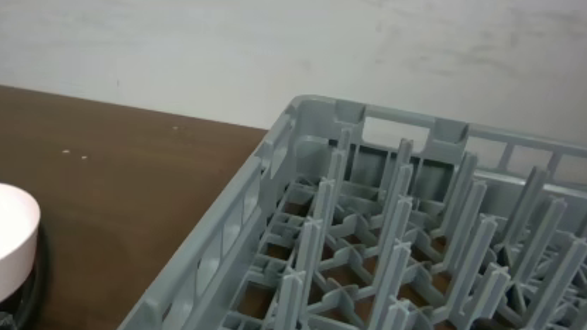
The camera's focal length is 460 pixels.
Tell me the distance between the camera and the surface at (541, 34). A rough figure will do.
55 centimeters.
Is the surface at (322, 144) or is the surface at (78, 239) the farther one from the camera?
The surface at (322, 144).
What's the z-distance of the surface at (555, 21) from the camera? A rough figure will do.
54 centimeters.
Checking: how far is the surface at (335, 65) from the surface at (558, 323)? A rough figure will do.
36 centimeters.
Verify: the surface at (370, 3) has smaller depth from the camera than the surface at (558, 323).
No.
